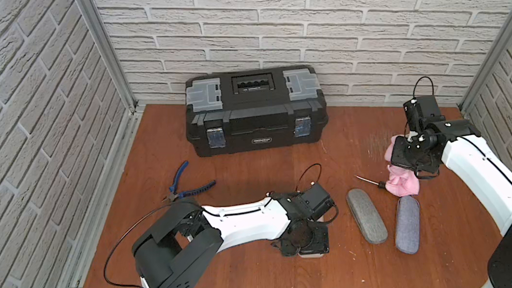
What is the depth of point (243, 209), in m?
0.583
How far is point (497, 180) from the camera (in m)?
0.526
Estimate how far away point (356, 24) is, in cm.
103.3
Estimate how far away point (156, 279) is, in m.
0.475
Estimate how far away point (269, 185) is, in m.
1.032
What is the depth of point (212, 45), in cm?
109.5
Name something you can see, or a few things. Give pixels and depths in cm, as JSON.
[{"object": "black plastic toolbox", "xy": [252, 110], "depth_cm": 97.4}]
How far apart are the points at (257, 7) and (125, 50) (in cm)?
44.9
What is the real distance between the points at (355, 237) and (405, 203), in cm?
16.5
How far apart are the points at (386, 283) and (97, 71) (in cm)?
100.0
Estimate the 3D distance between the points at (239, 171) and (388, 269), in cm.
49.1
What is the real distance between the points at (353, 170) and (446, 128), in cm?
46.1
